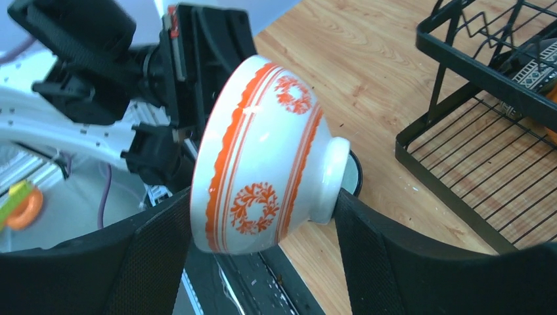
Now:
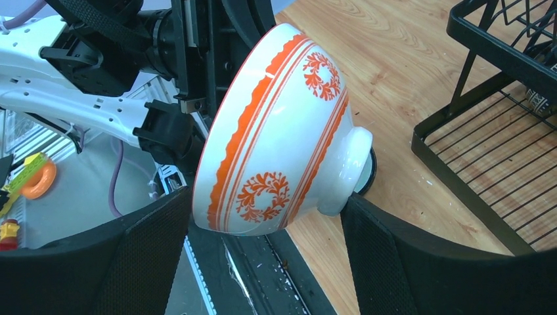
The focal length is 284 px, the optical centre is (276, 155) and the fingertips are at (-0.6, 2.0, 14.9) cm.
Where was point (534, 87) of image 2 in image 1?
[498, 96]
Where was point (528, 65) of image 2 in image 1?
[490, 76]
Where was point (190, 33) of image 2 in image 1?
[179, 68]
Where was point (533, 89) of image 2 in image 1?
[497, 97]
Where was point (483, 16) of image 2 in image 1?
[449, 31]
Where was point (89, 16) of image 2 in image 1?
[79, 54]
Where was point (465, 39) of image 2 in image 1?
[433, 52]
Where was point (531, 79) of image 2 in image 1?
[494, 88]
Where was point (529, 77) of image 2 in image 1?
[492, 86]
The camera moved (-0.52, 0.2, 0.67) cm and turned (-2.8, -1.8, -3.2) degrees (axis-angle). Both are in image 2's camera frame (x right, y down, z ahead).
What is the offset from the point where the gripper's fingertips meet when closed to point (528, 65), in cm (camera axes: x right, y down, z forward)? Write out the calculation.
Match in image 1: (490, 76)
Lens distortion: small
Corrected for the turn = (490, 76) rotated by (2.8, 1.8, 3.2) degrees = (512, 72)
Parallax in x = 512 - 528 = -16 px
Pixels from centre = 512 - 276 = 236 px
Depth = (focal length × move right - pixels from centre × move ahead) / parallax = (284 × (-0.52) - 236 × 0.67) / (-16) = (-147.68 - 158.12) / (-16) = -305.8 / (-16) = 19.1 cm
Right of the camera ≈ 17.2 cm
Down from the camera ≈ -6.1 cm
Offset = (right, down, depth) - fingertips = (17.2, -6.1, 19.1) - (-0.6, 2.0, 14.9) = (17.8, -8.1, 4.2) cm
Would closing now pinch that exact spot? no
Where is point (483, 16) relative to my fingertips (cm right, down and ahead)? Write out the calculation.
Match in image 1: (449, 31)
Lens distortion: small, but the shift is too small to rely on once the turn is undone
Depth by eye ≈ 23.5 cm
Right of the camera ≈ 17.5 cm
Down from the camera ≈ -11.7 cm
Offset = (right, down, depth) - fingertips = (17.5, -11.7, 23.5) - (-0.6, 2.0, 14.9) = (18.1, -13.7, 8.6) cm
Would closing now pinch that exact spot? no
